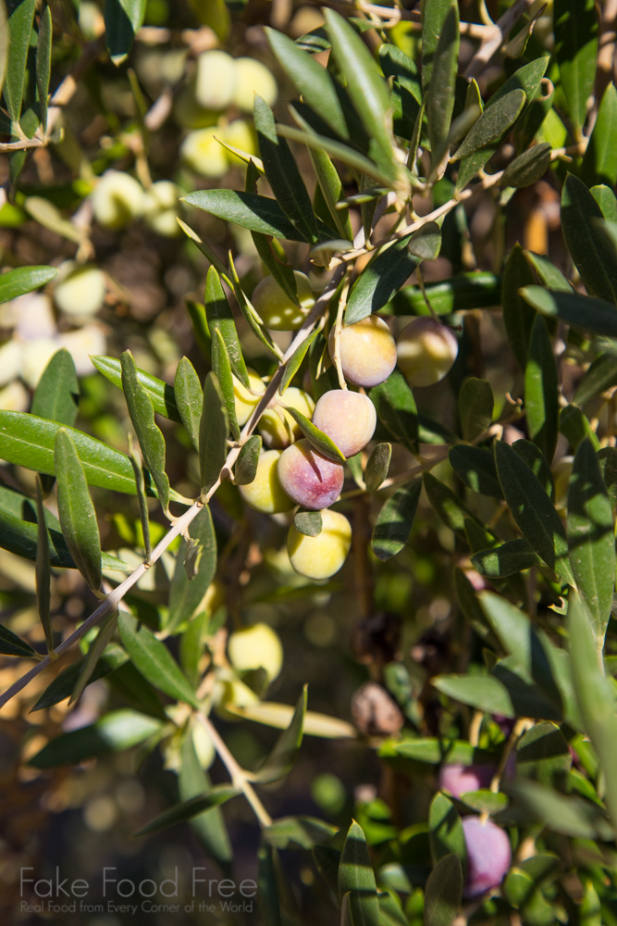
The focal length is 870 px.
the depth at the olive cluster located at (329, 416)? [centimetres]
22.5
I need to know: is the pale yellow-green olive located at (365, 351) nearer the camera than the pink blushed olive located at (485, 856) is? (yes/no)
Yes
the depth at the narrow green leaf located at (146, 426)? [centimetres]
22.2
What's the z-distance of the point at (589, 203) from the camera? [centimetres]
22.8
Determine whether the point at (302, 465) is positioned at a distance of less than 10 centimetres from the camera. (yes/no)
No
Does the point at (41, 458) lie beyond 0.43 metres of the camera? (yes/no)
No
